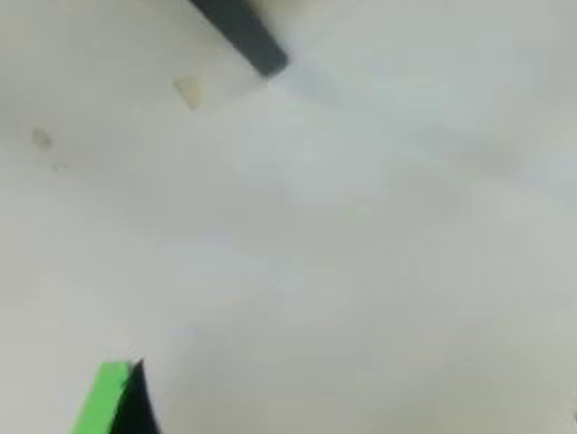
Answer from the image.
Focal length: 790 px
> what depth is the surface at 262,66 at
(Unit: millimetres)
I'd say 270 mm.
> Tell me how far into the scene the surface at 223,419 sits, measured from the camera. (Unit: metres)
0.278 m from the camera.
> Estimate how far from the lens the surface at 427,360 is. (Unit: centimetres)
Roughly 26.9 cm from the viewpoint.
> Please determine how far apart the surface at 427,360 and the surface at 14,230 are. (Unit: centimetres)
~16.1 cm
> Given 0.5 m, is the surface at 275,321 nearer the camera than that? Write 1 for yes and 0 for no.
1
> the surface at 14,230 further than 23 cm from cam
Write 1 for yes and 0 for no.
1
